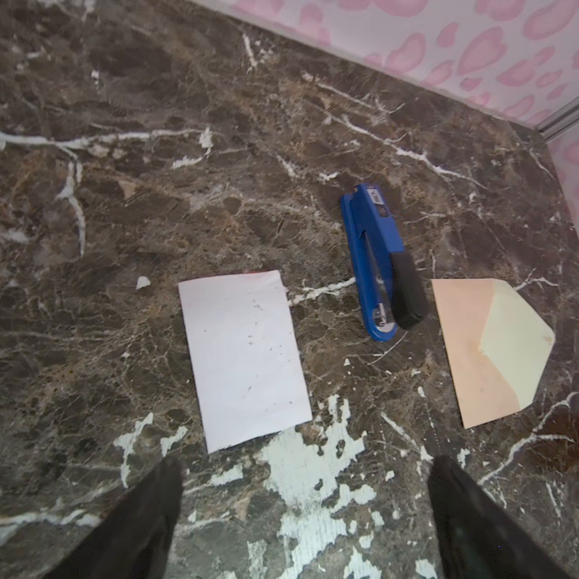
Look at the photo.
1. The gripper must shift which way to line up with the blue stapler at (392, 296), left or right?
right
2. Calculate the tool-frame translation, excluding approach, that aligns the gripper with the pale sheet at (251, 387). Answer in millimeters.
left: 40, then down: 92
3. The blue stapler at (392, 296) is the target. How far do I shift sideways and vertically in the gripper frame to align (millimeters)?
right: 85, then down: 53
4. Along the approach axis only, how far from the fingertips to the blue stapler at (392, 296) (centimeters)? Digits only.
20.4
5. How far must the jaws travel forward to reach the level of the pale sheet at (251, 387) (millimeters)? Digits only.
136
